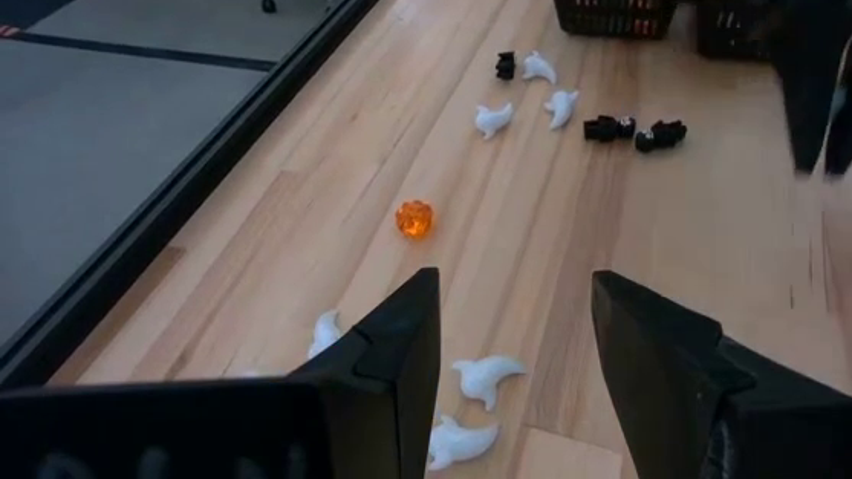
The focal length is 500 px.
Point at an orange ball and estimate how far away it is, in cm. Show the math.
Location: (416, 215)
Edge pixels: (401, 205), (428, 232)
Size in the image = sqrt((428 - 401)**2 + (232 - 205)**2) = 38 px
Physical size ~ 2.4 cm
Distance = focal length * physical size / size in the image = 500 * 2.4 / 38 = 31.6 cm
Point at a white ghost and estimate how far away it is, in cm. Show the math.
Location: (481, 372)
Edge pixels: (465, 395), (500, 355)
Size in the image = sqrt((500 - 465)**2 + (395 - 355)**2) = 53 px
Physical size ~ 2.5 cm
Distance = focal length * physical size / size in the image = 500 * 2.5 / 53 = 23.6 cm
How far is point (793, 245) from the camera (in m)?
0.272
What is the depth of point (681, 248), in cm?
27.8
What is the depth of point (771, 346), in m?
0.237
